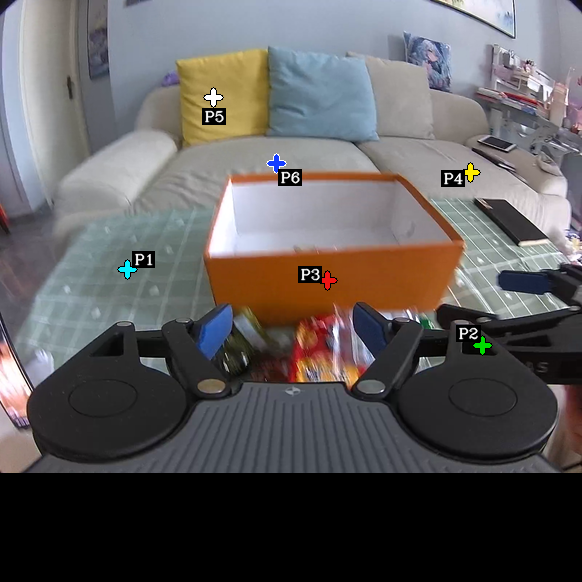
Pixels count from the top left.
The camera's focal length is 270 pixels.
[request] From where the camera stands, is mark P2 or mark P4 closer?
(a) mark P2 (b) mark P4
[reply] (a)
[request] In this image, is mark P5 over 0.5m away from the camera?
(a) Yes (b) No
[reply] (a)
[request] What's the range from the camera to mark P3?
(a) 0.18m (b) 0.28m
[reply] (b)
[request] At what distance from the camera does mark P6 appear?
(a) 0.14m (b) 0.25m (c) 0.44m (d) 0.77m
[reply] (d)
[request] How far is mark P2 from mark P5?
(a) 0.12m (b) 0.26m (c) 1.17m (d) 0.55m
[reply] (c)
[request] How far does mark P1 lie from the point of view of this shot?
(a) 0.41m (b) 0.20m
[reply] (a)
